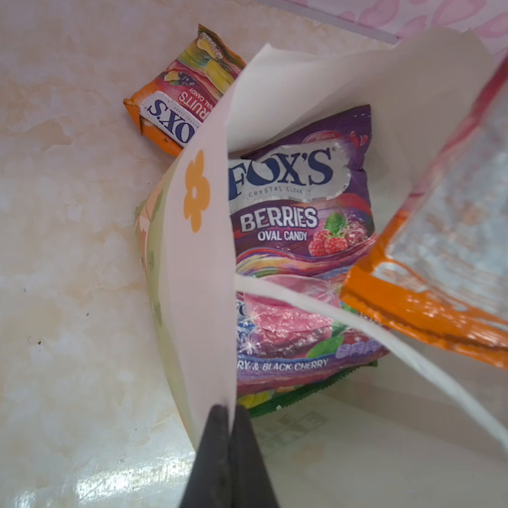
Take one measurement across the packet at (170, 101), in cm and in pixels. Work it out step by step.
True size ≈ 14.0 cm
Endpoints: (144, 135), (220, 39)
Apparent size = √((220 − 144)² + (135 − 39)²) = 122 px
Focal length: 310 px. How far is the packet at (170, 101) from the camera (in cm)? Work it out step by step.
Distance = focal length × true size ÷ apparent size = 310 × 14.0 ÷ 122 = 35.6 cm
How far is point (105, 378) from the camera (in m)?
0.300
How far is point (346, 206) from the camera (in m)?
0.195
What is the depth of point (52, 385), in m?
0.285
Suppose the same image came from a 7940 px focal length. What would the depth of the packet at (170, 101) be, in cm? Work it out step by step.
Distance = focal length × true size ÷ apparent size = 7940 × 14.0 ÷ 122 = 911.1 cm
